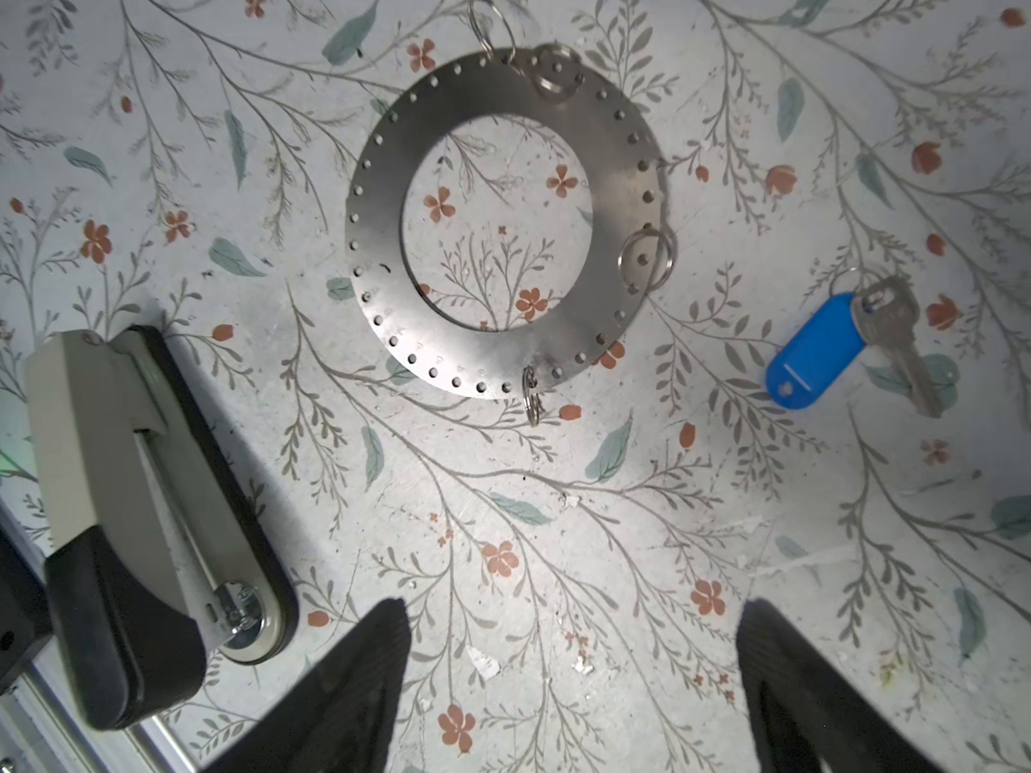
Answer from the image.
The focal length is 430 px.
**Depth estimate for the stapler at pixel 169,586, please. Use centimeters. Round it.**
16 cm

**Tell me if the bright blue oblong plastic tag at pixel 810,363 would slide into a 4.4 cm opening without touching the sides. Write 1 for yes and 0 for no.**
1

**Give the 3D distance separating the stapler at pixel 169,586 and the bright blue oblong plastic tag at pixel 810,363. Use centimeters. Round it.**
26 cm

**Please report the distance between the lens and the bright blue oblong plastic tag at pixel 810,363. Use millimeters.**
168 mm

